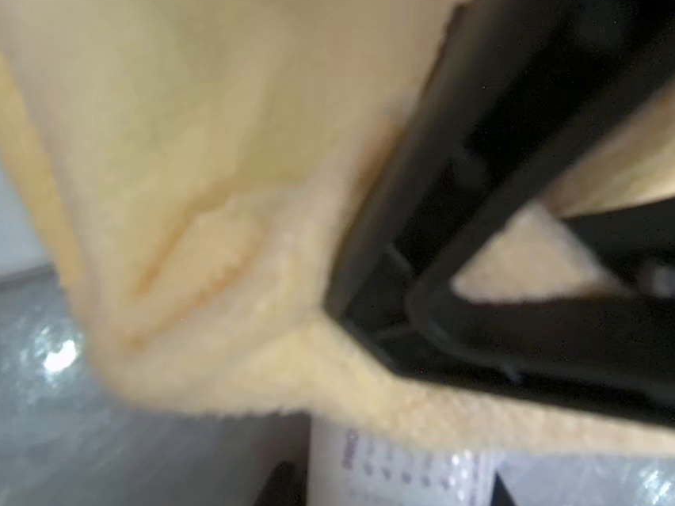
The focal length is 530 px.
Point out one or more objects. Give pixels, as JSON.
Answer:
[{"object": "yellow cloth", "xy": [219, 51]}]

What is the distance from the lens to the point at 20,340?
0.099 metres

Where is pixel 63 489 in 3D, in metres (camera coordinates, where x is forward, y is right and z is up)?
(0.101, -0.046, -0.037)

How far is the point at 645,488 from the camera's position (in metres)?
0.107

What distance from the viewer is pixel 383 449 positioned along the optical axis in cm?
7.9

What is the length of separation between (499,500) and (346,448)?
0.025 metres

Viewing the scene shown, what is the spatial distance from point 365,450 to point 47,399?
2.26 inches

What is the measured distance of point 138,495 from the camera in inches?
4.02

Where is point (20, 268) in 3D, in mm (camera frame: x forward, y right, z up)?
(89, -49, -2)

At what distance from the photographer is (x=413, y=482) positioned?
0.078 m

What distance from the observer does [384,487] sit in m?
0.079

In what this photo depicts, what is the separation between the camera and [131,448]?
0.101 meters

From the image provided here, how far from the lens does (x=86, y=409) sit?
0.101 meters
